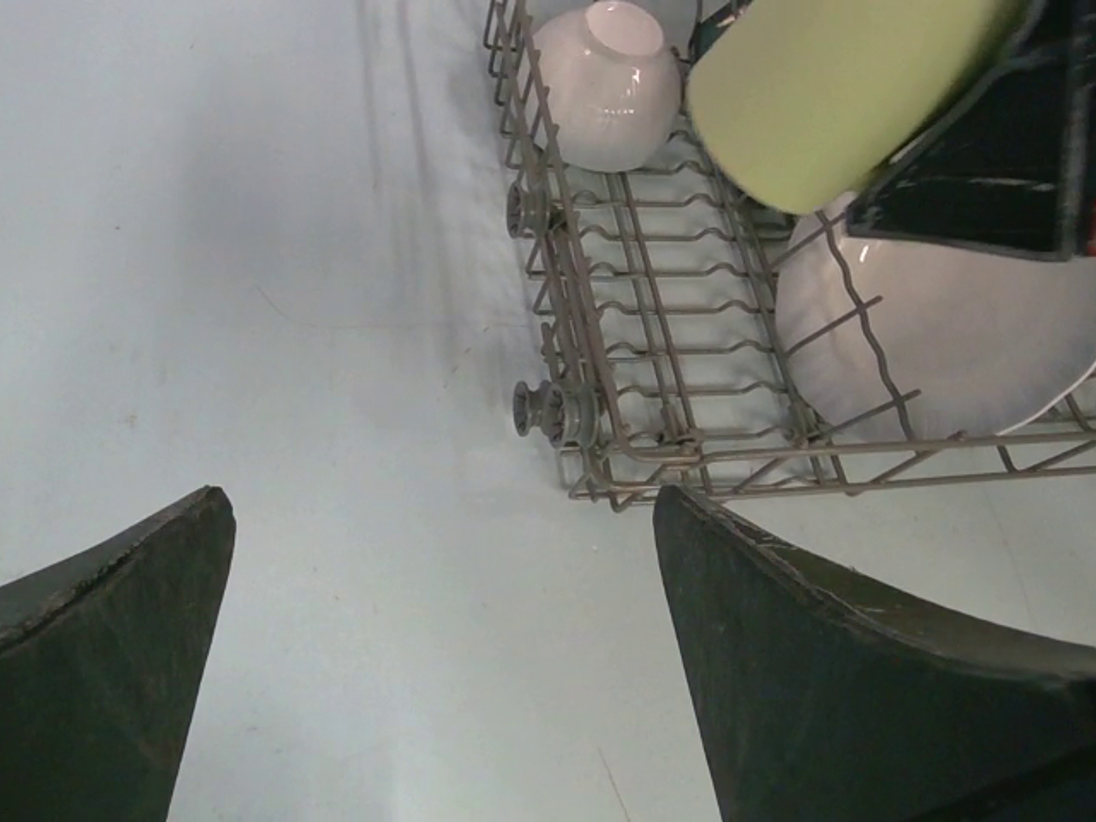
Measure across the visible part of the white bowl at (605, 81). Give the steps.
Actual size ≈ 8.8 cm
Edges: (547, 102), (676, 69)
Size in pixels = √((676 − 547)² + (102 − 69)²) = 133 px
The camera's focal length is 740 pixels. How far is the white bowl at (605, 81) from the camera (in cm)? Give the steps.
Distance = focal length × actual size / size in pixels = 740 × 8.8 / 133 = 49.0 cm
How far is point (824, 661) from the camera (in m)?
0.081
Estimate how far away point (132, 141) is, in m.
0.472
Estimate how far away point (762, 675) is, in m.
0.097
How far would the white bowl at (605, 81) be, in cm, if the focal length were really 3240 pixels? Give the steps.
Distance = focal length × actual size / size in pixels = 3240 × 8.8 / 133 = 214.4 cm
